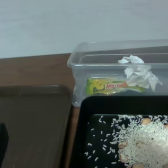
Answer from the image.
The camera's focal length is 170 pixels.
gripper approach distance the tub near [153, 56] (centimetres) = 29.3
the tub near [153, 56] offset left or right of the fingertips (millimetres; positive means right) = 154
